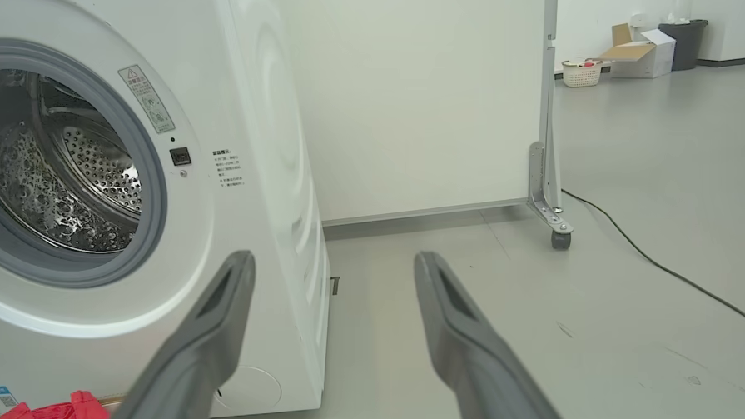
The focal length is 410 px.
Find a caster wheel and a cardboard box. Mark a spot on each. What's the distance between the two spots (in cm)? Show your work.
Caster wheel: pixel (561, 237), depth: about 95.2 cm
Cardboard box: pixel (642, 58), depth: about 262.1 cm
Gap in the image plane: about 206.0 cm
Depth gap = 262.1 - 95.2 = 166.9 cm
Distance = sqrt(gap in the image plane^2 + depth gap^2) = sqrt(206.0^2 + 166.9^2) = 265.1 cm
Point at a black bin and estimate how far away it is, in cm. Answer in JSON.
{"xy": [687, 33], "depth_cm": 259.1}
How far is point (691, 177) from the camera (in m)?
1.190
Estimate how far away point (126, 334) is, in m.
0.592
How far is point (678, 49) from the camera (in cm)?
262.8
